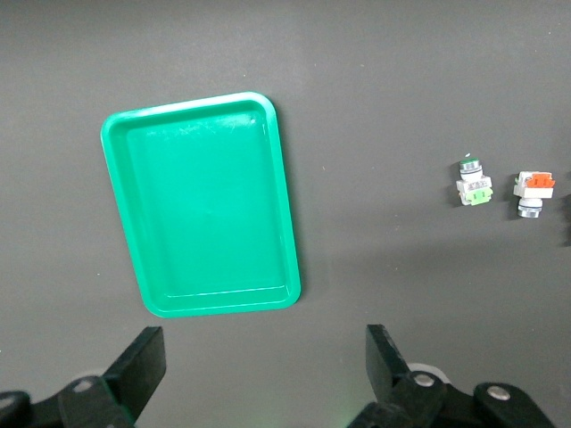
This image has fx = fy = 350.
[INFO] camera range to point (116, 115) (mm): 505
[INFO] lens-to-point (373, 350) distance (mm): 136
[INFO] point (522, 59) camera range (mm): 461
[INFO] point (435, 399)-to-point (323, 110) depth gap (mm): 403
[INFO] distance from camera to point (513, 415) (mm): 88
